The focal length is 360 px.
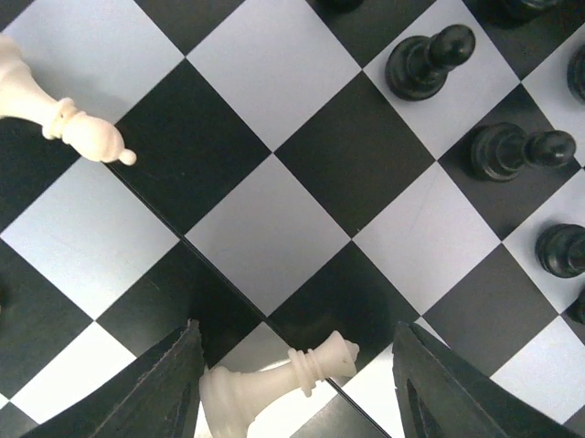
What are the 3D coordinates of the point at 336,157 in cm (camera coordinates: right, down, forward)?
(1.3, -1.6, 9.4)

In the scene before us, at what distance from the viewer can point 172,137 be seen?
0.293 feet

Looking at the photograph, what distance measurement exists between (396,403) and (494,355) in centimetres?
3.3

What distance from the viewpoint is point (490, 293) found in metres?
0.10

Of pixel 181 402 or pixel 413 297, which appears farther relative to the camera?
pixel 413 297

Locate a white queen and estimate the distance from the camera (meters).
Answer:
[275, 378], 0.091 meters

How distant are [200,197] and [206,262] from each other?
0.056 ft

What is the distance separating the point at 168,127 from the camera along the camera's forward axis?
8.9cm

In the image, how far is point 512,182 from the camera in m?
0.10

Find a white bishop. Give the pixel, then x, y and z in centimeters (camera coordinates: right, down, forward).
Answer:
[69,123], at (-4.8, -2.1, 7.8)

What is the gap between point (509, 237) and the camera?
0.10 m

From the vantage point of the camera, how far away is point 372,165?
0.10m

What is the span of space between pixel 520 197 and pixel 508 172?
1.4 centimetres

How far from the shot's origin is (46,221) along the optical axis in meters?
0.09

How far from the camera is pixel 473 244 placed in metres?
0.10

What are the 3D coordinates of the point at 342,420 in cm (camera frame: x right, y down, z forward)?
(1.6, 5.9, 10.5)

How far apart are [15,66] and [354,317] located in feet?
0.33
